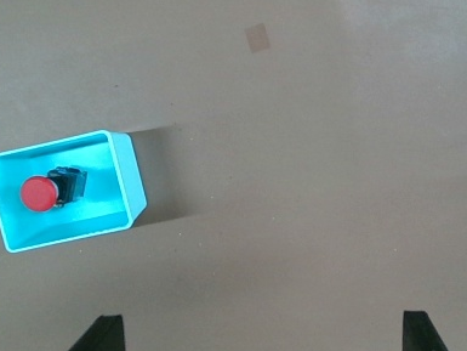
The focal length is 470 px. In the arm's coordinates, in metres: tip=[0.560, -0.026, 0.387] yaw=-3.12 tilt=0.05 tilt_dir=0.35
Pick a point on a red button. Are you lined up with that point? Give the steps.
Red button: at (40, 190)
Going straight down, the gripper lands at: (302, 164)
Gap right in the picture ≈ -0.272 m
Gap up in the picture ≈ -0.012 m
Picture right, in the arm's axes = (cos(yaw), sin(yaw)) = (cos(-3.12), sin(-3.12)) = (-1.000, -0.022)
Picture up, in the arm's axes = (-sin(yaw), cos(yaw)) = (0.022, -1.000)
Move = gap right × picture right + gap up × picture up = -0.272 × (-1.000, -0.022) + (-0.012) × (0.022, -1.000) = (0.272, 0.018) m
Target = tip + move = (0.560, -0.026) + (0.272, 0.018) = (0.832, -0.008) m
Length of the move = √(0.272² + 0.018²) = 0.273 m
Lined up (within 0.02 m)? 0.273 ≥ 0.02, so no
